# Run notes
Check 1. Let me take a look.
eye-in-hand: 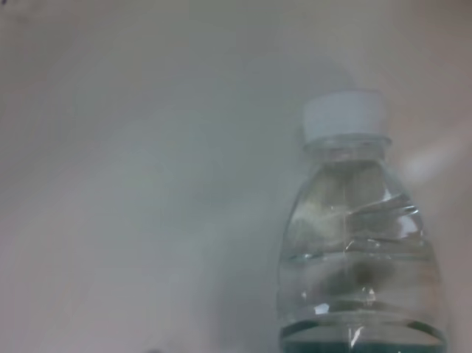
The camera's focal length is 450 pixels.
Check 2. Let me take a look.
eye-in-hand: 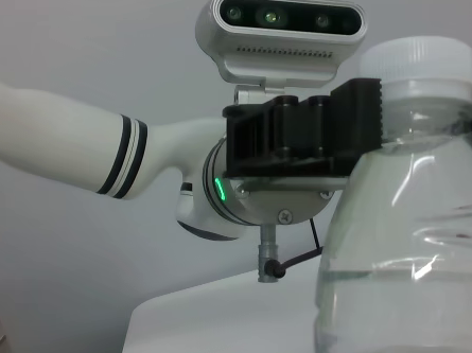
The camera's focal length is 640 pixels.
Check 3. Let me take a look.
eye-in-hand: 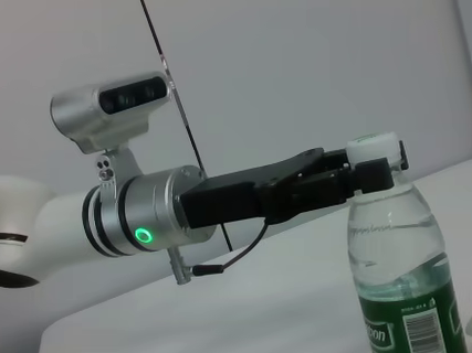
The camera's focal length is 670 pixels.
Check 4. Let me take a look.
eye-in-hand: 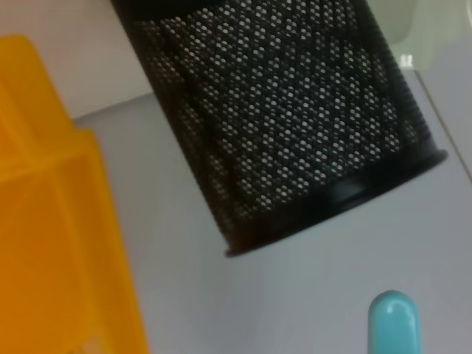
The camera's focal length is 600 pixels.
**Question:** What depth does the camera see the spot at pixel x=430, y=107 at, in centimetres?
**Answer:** 47.9 cm, roughly.

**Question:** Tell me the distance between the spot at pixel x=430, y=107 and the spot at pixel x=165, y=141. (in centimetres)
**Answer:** About 22.2 cm.

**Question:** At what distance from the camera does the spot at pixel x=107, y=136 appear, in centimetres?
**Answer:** Close to 37.5 cm.

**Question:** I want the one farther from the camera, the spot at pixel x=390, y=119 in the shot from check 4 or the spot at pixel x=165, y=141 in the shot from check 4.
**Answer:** The spot at pixel x=165, y=141 in the shot from check 4 lies farther out.

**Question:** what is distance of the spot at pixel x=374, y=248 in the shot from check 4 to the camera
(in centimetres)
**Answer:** Its depth is about 43.1 cm.

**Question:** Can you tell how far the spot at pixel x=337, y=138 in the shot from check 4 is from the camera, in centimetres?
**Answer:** Somewhere near 17.6 cm.

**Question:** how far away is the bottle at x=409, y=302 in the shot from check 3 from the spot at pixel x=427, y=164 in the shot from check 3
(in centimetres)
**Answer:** About 51.3 cm.

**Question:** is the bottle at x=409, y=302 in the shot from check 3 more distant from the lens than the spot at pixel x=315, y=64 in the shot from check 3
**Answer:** No.

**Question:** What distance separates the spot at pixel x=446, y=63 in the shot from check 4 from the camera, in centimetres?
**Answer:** Somewhere near 49.3 cm.

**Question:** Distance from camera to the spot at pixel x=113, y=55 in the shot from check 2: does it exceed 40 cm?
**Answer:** Yes.

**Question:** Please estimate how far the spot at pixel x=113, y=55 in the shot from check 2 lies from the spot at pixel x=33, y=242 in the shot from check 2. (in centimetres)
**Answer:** Somewhere around 23.7 cm.

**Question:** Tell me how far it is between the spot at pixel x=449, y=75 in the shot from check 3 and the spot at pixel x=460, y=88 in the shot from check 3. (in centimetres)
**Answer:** Roughly 2.3 cm.

